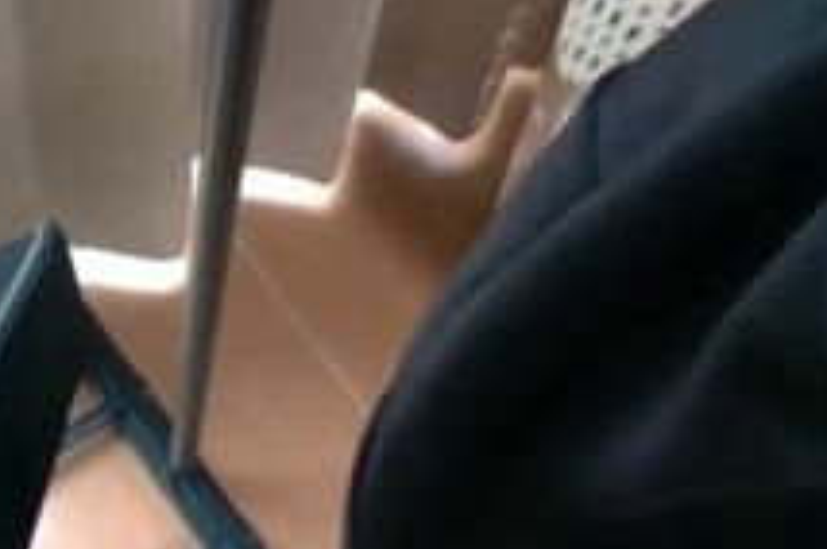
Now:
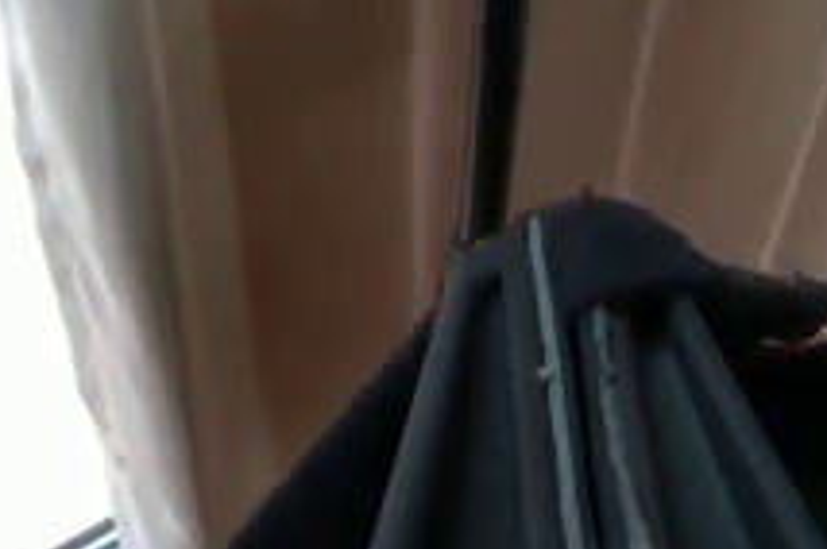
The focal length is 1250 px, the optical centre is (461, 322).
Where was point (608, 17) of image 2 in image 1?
out of view
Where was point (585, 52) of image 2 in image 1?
out of view
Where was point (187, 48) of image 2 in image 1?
out of view
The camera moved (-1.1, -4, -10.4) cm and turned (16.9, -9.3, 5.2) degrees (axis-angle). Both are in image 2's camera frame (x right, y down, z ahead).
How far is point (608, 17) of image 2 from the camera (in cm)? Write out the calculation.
In image 1: out of view, so can't triangulate
Depth ≈ 83.0 cm
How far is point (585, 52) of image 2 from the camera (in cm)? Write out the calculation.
In image 1: out of view, so can't triangulate
Depth ≈ 84.2 cm
